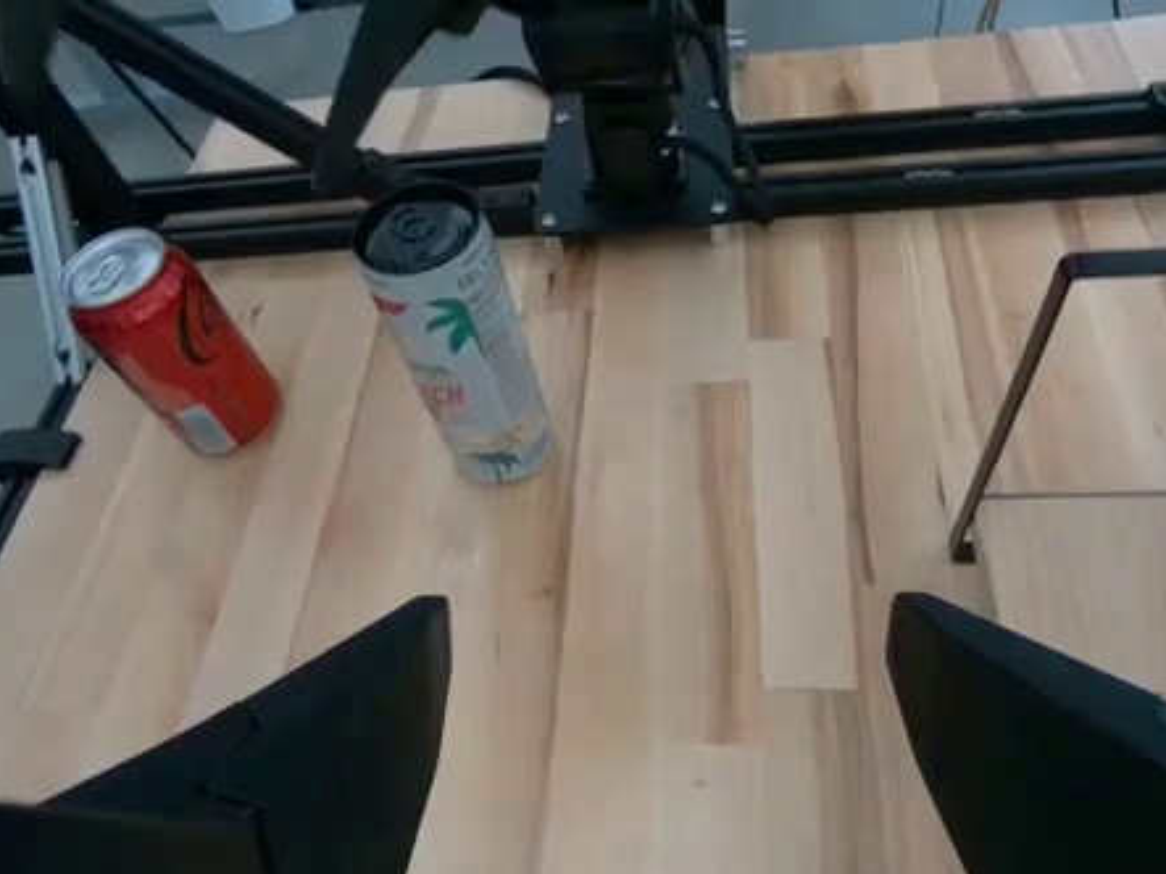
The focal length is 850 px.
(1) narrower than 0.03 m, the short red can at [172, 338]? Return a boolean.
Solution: False
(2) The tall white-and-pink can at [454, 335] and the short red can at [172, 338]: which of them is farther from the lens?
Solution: The short red can
